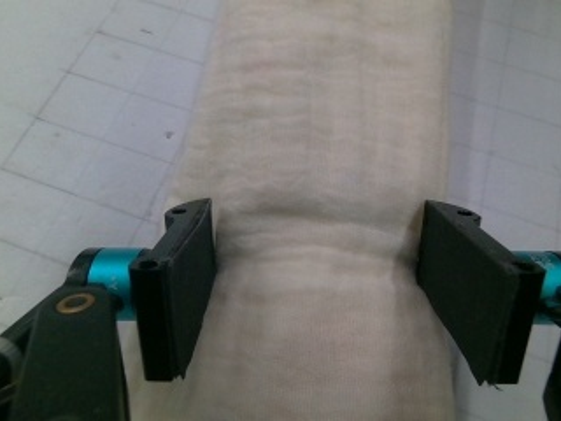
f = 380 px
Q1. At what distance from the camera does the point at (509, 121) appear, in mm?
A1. ~129 mm.

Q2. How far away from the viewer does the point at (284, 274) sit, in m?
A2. ~0.083 m.

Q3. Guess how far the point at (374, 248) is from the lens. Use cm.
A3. ~8.6 cm.

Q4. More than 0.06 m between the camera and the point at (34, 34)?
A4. Yes.

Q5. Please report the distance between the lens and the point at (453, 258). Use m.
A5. ~0.074 m.

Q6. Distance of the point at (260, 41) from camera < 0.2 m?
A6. Yes.

